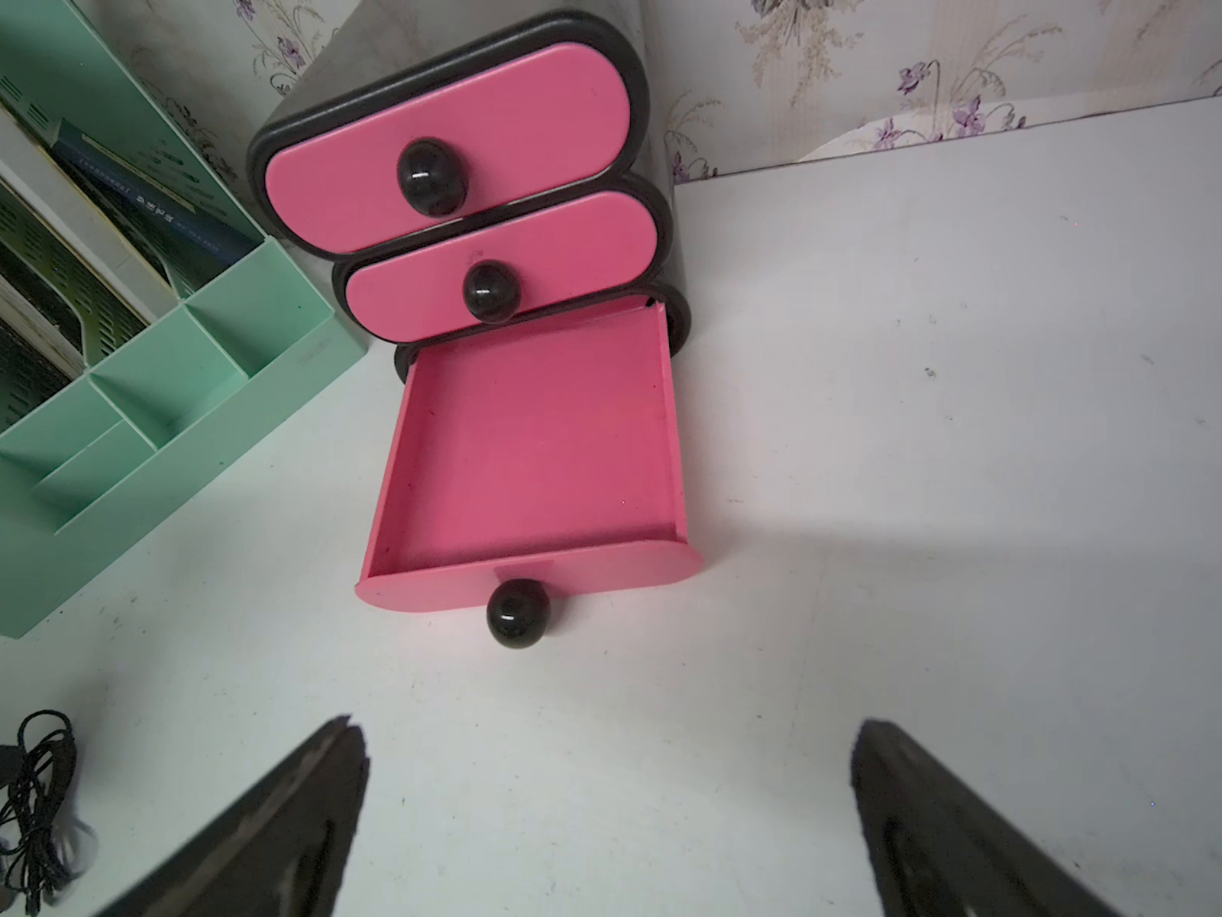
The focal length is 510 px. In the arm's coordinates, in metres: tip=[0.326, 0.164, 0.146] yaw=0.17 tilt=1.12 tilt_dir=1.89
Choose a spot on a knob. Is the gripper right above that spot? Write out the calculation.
Knob: pixel (433, 173)
Where the gripper would land: (703, 812)
Error right in the image ≈ -0.071 m
Error up in the image ≈ 0.207 m
Image right, in the arm's axes = (cos(yaw), sin(yaw)) = (cos(0.17), sin(0.17)) = (0.986, 0.169)
Image up, in the arm's axes = (-sin(yaw), cos(yaw)) = (-0.169, 0.986)
Move = error right · image right + error up · image up = -0.071 · (0.986, 0.169) + 0.207 · (-0.169, 0.986) = (-0.105, 0.192) m
New position = tip + move = (0.326, 0.164) + (-0.105, 0.192) = (0.221, 0.356) m
Distance to move = √((-0.105)² + 0.192²) = 0.219 m
Lined up (within 0.02 m)? 0.219 ≥ 0.02, so no
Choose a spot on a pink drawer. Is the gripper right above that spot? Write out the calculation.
Pink drawer: pixel (586, 246)
Where the gripper would land: (703, 812)
Error right in the image ≈ -0.022 m
Error up in the image ≈ 0.226 m
Image right, in the arm's axes = (cos(yaw), sin(yaw)) = (cos(0.17), sin(0.17)) = (0.986, 0.169)
Image up, in the arm's axes = (-sin(yaw), cos(yaw)) = (-0.169, 0.986)
Move = error right · image right + error up · image up = -0.022 · (0.986, 0.169) + 0.226 · (-0.169, 0.986) = (-0.060, 0.219) m
New position = tip + move = (0.326, 0.164) + (-0.060, 0.219) = (0.266, 0.383) m
Distance to move = √((-0.060)² + 0.219²) = 0.227 m
Lined up (within 0.02 m)? 0.227 ≥ 0.02, so no
